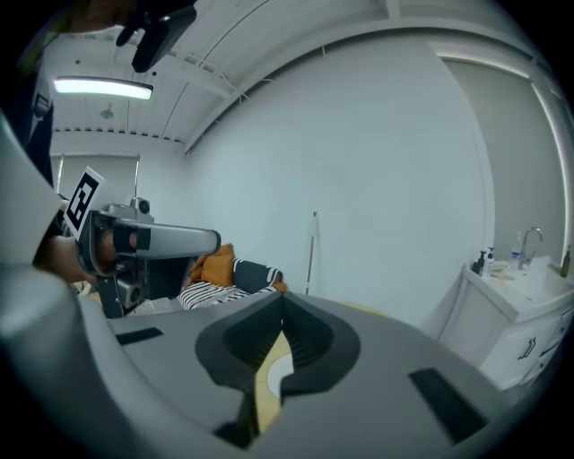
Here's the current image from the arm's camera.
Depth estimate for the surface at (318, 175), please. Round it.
It's about 0.89 m away.

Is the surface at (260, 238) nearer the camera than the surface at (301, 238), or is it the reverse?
The surface at (301, 238) is closer.

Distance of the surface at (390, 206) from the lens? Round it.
Close to 0.66 m.

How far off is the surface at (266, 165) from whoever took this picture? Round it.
The depth is 1.14 m.

